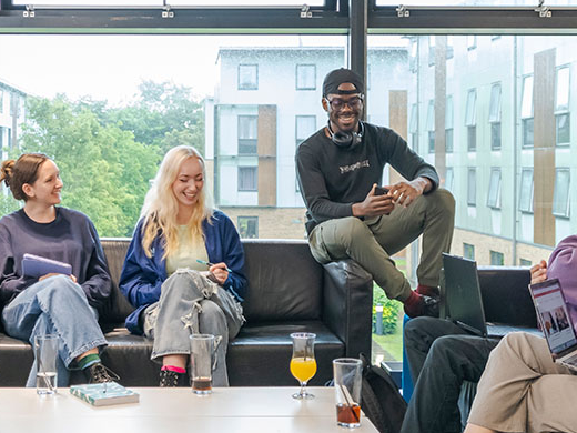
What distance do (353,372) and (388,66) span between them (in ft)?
8.73

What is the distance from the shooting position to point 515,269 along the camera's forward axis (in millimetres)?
4435

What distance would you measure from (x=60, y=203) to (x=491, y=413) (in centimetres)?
254

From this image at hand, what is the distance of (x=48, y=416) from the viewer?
2.87m

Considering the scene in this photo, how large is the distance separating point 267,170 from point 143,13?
3.27 ft

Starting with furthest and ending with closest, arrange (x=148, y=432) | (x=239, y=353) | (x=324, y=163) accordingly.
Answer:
(x=324, y=163), (x=239, y=353), (x=148, y=432)

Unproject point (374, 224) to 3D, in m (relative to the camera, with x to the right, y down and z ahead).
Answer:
(0.37, 0.04, 4.59)

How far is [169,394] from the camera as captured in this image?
10.4ft

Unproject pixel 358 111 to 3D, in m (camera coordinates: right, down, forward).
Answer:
(0.31, -0.46, 4.68)

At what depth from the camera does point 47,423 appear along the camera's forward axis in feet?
9.18

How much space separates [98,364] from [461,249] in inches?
86.9

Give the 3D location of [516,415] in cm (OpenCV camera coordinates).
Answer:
(64, 56, 302)

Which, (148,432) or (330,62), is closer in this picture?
(148,432)

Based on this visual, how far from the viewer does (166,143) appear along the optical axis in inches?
207

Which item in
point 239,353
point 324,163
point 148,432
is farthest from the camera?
point 324,163

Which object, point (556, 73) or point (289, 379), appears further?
point (556, 73)

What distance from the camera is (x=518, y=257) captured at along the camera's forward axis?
17.6 ft

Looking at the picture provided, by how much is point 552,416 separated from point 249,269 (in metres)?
1.93

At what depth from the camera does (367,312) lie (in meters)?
4.10

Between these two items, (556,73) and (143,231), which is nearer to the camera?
(143,231)

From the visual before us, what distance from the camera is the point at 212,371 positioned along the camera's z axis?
3563 mm

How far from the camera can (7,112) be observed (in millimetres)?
5120

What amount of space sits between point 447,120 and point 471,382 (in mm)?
2074
